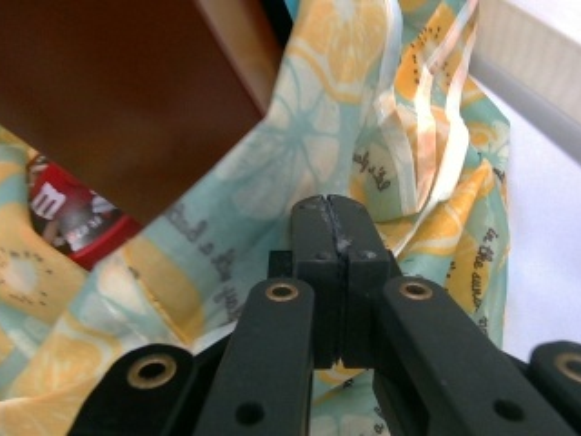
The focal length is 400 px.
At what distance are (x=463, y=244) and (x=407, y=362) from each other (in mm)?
80

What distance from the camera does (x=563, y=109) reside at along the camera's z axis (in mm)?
174

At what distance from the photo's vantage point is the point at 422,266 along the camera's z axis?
0.117 m

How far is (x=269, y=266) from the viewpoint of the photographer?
8.7 centimetres

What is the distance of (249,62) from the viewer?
8.0 cm

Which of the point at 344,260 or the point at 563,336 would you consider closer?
the point at 344,260

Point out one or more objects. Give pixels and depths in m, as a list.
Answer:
- fabric (282,164): 0.094 m

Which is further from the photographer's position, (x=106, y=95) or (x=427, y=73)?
(x=427, y=73)

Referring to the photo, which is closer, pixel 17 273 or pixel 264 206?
pixel 264 206

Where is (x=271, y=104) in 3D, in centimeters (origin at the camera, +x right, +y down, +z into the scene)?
(-0.4, -2.5, 8.7)

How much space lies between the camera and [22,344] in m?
0.129

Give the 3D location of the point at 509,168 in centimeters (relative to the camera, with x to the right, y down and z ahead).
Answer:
(9.8, -2.2, 17.3)

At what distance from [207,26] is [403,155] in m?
0.086

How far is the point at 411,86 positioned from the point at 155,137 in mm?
118

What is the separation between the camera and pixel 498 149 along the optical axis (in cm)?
16.4

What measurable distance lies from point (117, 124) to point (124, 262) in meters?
0.034

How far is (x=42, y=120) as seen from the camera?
0.246ft

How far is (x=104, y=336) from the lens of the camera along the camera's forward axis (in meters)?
0.098
